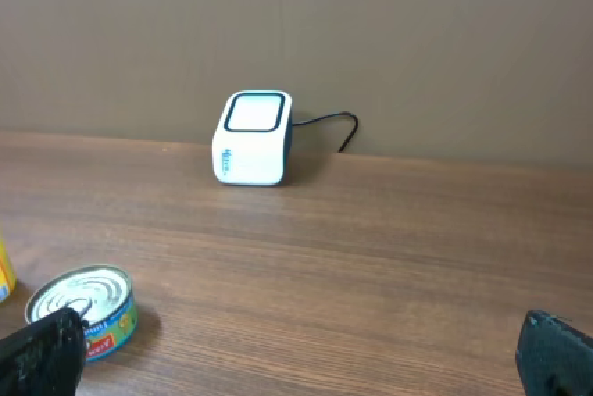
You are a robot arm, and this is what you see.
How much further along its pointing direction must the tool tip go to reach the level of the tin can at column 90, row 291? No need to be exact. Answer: Approximately 0.20 m
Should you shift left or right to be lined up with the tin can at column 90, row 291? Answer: Left
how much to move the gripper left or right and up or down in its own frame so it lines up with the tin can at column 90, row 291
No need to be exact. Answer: Left by 0.16 m and down by 0.16 m
